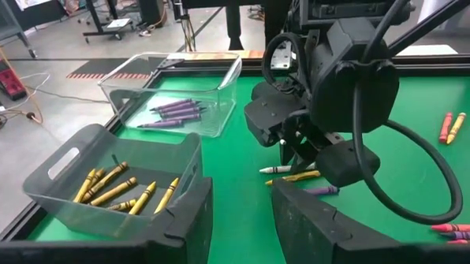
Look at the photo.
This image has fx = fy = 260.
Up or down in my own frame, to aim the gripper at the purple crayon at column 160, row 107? down
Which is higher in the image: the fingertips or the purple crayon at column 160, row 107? the purple crayon at column 160, row 107
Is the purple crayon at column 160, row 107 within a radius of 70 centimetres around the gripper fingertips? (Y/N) Y
